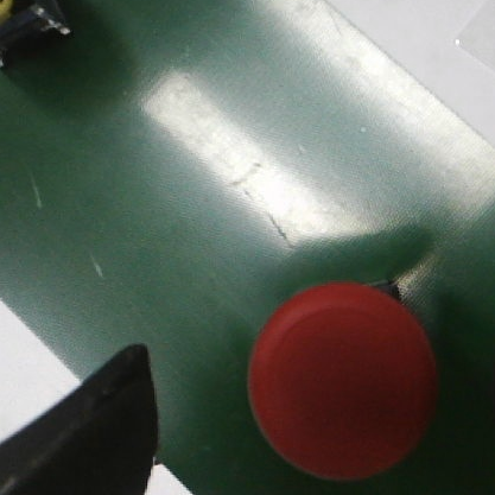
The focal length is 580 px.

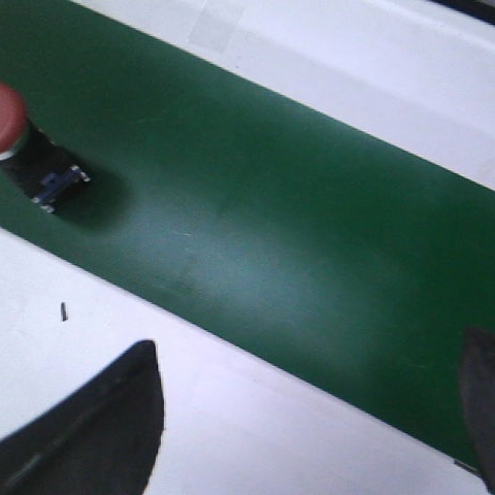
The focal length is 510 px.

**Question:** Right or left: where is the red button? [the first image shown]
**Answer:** Right

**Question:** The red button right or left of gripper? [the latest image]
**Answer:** Left

